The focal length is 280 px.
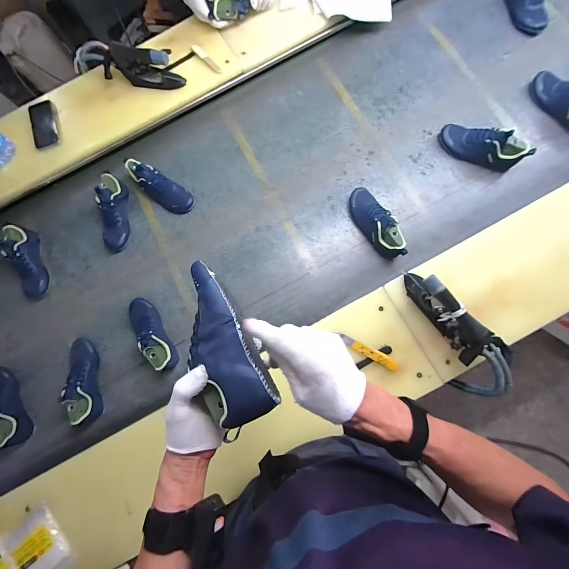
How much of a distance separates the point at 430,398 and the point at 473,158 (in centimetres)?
110.5

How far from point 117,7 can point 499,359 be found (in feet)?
7.93

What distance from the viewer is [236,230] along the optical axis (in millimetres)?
811

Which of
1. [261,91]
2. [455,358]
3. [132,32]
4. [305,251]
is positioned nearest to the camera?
[455,358]

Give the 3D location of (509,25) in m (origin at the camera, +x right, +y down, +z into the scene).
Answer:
(0.736, -0.848, 0.902)

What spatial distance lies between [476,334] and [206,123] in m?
0.96

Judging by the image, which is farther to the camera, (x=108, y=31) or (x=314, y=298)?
(x=108, y=31)

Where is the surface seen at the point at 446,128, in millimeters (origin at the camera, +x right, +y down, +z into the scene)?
(470, -455, 802)

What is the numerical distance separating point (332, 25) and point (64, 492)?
1.51 meters

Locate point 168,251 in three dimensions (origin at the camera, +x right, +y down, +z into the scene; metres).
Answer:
(-0.348, -0.097, 0.826)

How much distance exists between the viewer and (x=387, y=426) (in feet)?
0.98

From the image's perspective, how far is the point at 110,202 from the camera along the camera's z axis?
0.79 meters

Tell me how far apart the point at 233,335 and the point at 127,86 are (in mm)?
963

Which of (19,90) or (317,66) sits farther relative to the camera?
(19,90)

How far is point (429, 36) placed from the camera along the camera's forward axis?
2.964 feet

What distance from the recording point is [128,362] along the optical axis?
0.78 m

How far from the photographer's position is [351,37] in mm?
886

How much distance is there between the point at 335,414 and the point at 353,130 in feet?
2.77

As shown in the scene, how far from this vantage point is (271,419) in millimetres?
636

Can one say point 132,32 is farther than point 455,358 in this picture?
Yes

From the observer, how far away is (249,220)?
81.1 cm

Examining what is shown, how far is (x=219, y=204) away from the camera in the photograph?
834 mm

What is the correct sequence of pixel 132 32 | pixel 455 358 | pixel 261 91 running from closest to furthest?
1. pixel 455 358
2. pixel 261 91
3. pixel 132 32
